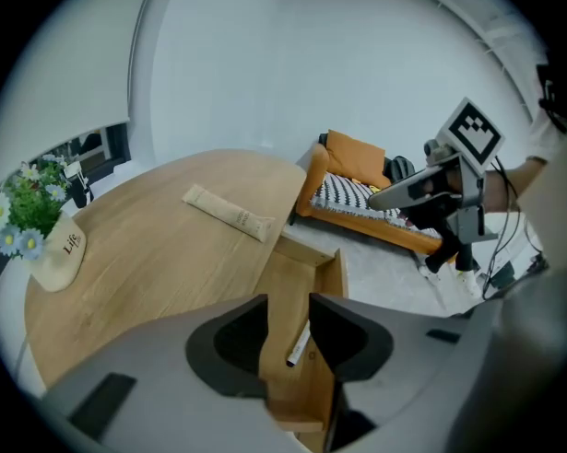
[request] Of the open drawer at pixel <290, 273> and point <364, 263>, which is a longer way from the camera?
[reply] point <364, 263>
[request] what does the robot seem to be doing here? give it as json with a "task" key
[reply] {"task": "reaching for or placing a marker-like stick in a drawer"}
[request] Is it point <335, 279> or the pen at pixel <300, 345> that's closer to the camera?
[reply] pen at pixel <300, 345>
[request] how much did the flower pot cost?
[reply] i can't tell the price of the flower pot from a photo.
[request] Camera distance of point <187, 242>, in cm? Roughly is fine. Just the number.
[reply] 20
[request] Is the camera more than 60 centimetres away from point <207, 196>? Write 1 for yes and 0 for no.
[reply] 0
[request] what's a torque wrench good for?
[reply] it lets you tighten a bolt to a specific torque so it's not too loose or too tight.
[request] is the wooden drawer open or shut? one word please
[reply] open
